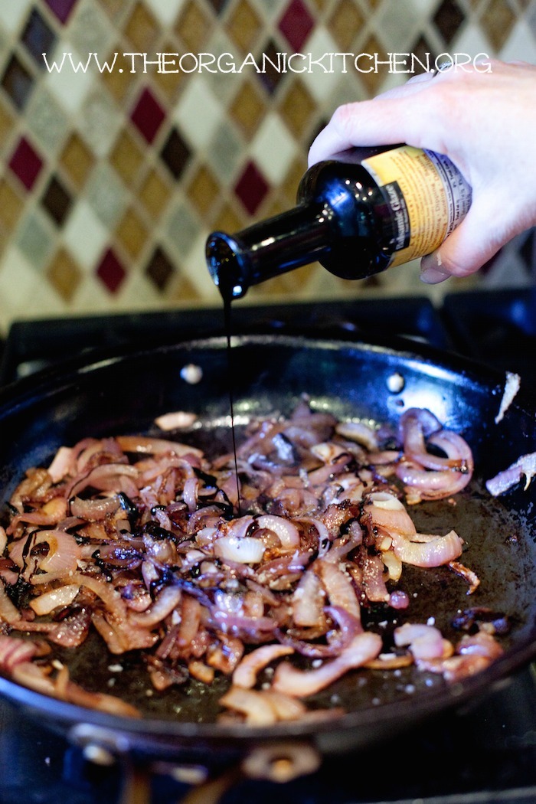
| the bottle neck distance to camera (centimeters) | 60.5 |
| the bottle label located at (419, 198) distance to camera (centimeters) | 62.1 |
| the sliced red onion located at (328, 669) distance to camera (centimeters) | 58.9 |
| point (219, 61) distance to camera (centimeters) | 91.5 |
